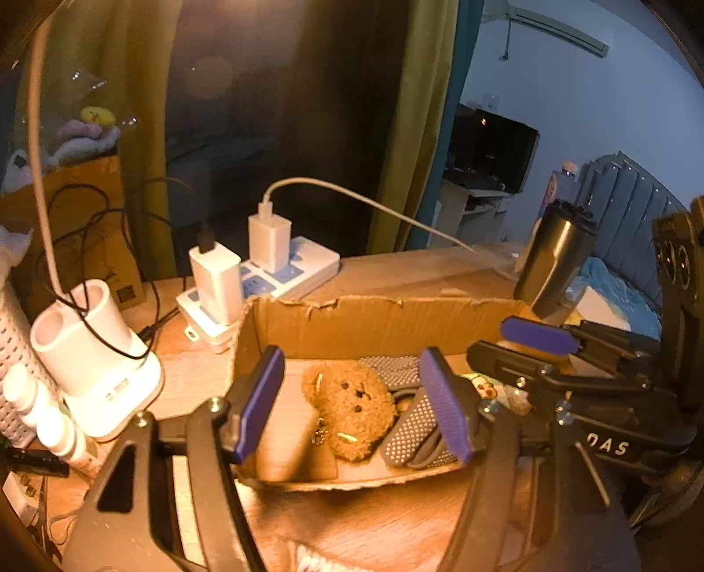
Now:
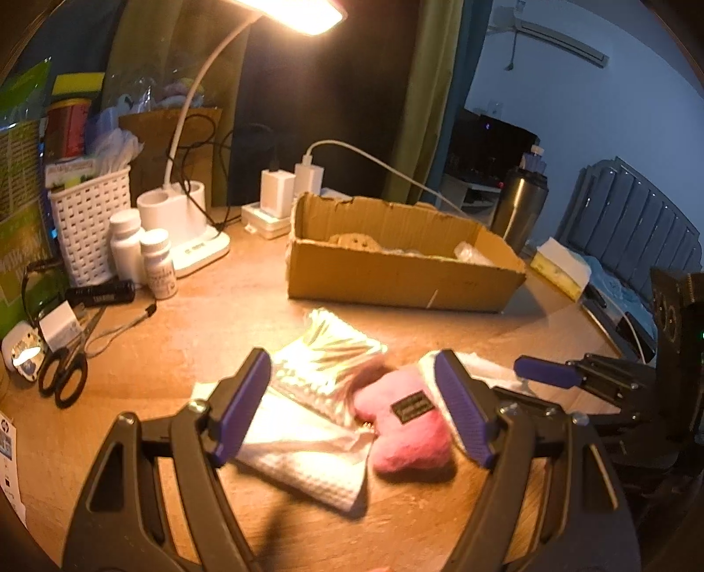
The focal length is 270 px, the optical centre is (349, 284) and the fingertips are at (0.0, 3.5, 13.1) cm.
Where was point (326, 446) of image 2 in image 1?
out of view
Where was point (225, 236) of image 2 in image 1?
[154, 360]
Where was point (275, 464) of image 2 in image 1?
out of view
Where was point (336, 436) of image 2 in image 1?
out of view
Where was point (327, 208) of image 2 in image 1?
[295, 317]
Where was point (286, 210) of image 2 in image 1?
[235, 311]
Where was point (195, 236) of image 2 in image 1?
[116, 364]
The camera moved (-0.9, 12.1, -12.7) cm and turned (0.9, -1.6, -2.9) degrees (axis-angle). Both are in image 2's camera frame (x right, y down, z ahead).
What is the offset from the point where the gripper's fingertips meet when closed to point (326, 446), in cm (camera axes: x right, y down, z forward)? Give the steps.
In image 1: out of view, so can't triangulate
Estimated depth ≈ 13.6 cm
Right of the camera ≈ -1.3 cm
Down from the camera ≈ 9.4 cm
Offset = (right, down, depth) - fingertips = (-1.3, 9.4, 13.6) - (0.0, 3.5, 13.1) = (-1.3, 5.9, 0.5) cm
If I closed now, would that point be between the fingertips? no
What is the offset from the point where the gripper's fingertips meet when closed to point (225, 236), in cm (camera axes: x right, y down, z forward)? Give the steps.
In image 1: (154, 360)
Lens distortion: too large to triangulate
Estimated depth ≈ 31.1 cm
Right of the camera ≈ -15.7 cm
Down from the camera ≈ -6.1 cm
Offset = (right, down, depth) - fingertips = (-15.7, -6.1, 31.1) - (0.0, 3.5, 13.1) = (-15.7, -9.6, 18.0) cm
If I closed now, would that point be between the fingertips? no
